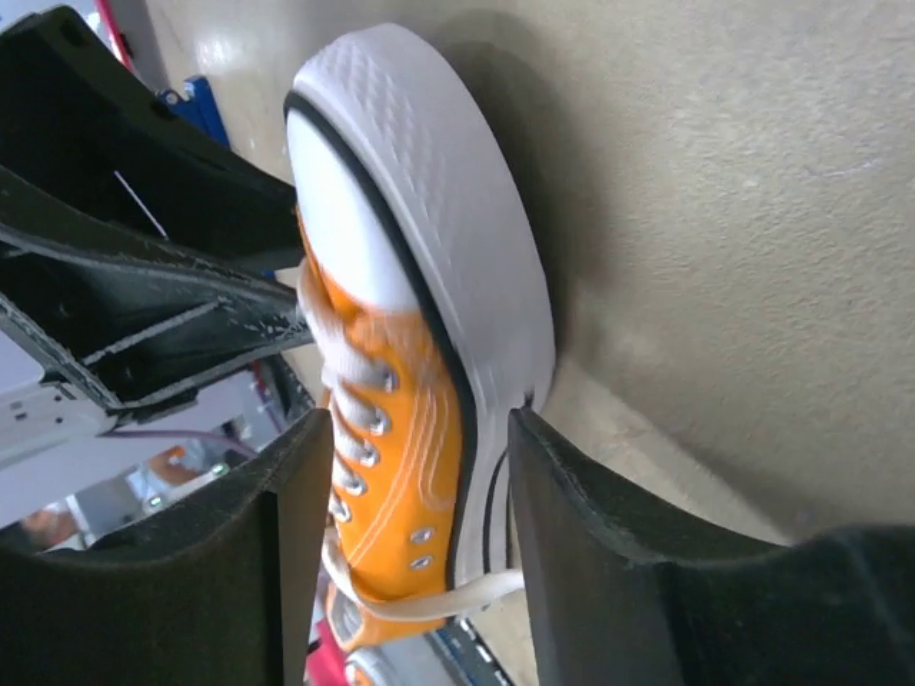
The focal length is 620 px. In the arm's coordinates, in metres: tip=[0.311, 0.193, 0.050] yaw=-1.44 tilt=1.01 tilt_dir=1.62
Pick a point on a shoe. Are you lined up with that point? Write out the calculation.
Shoe: pixel (421, 282)
Spot straight below the gripper: (419, 416)
Gap right in the image ≈ -0.004 m
Gap up in the image ≈ 0.037 m
Image right, in the arm's axes = (cos(yaw), sin(yaw)) = (cos(-1.44), sin(-1.44)) = (0.130, -0.991)
Image up, in the arm's axes = (-sin(yaw), cos(yaw)) = (0.991, 0.130)
Move = gap right · image right + gap up · image up = -0.004 · (0.130, -0.991) + 0.037 · (0.991, 0.130) = (0.036, 0.009) m
New position = tip + move = (0.311, 0.193) + (0.036, 0.009) = (0.347, 0.202) m
Distance to move = √(0.036² + 0.009²) = 0.037 m
Lined up (within 0.02 m)? 0.037 ≥ 0.02, so no
